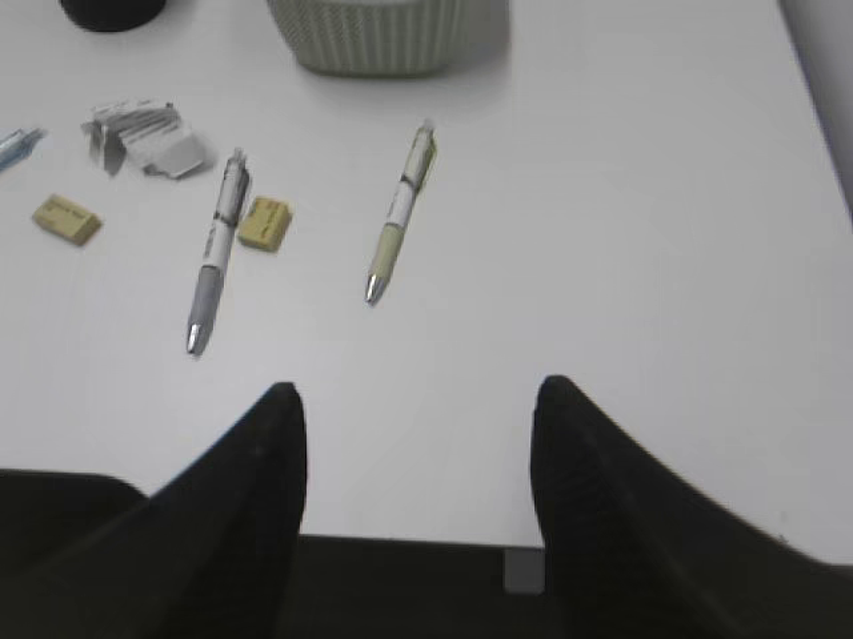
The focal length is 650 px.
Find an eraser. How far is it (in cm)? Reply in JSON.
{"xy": [57, 216], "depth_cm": 39.4}
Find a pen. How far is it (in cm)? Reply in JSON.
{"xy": [235, 180], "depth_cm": 41.3}
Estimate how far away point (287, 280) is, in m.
0.39
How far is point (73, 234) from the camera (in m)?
0.39
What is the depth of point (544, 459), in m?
0.11
